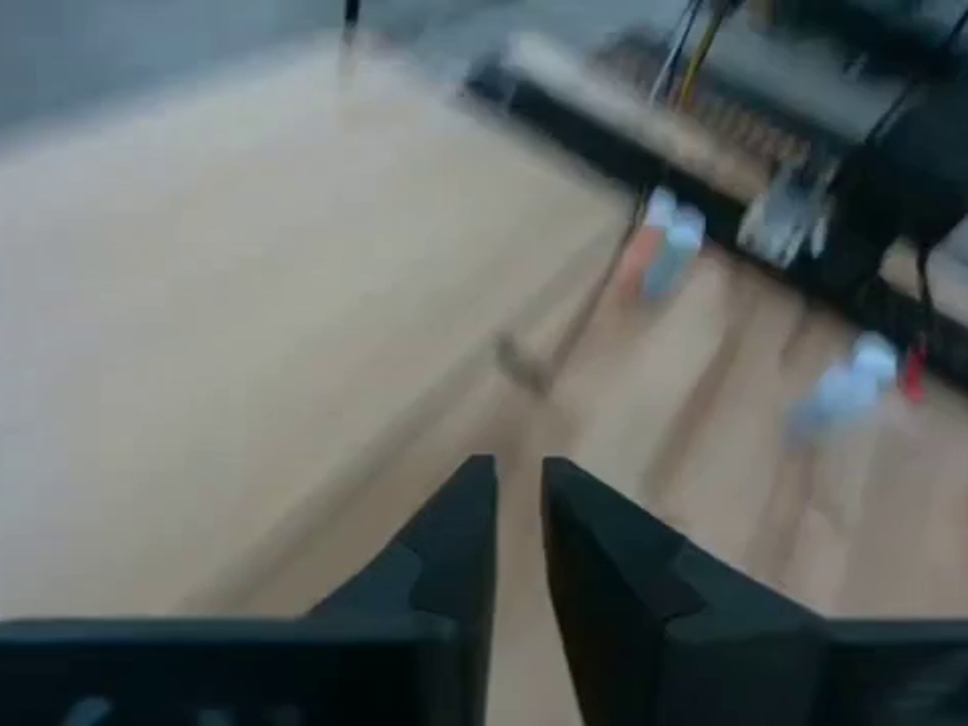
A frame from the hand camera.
Q1. Along the approach axis only, how far from the fingertips to the small white bottle at (856, 380) (m)?
A1. 0.291 meters

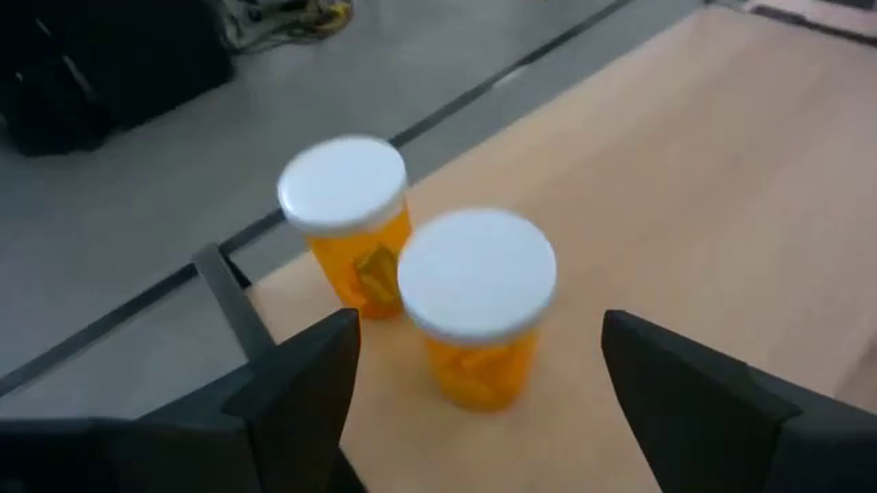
Q2. Along the approach axis only, how far from the fingertips to the white cap at (476, 260) (m)?
A2. 0.023 meters

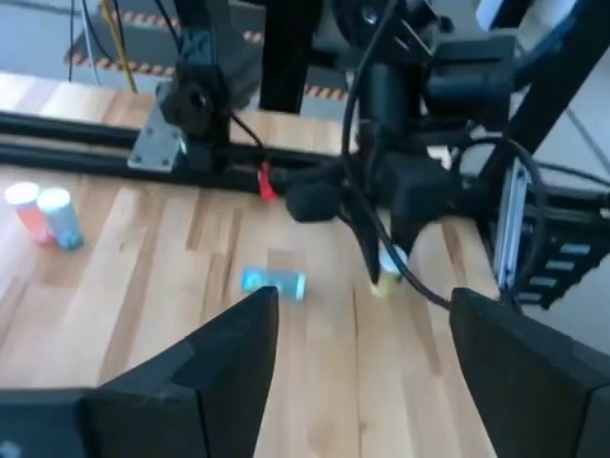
Q3. Along the approach axis only, how far from the fingertips to the white cap at (22, 192) (m)?
A3. 0.258 meters

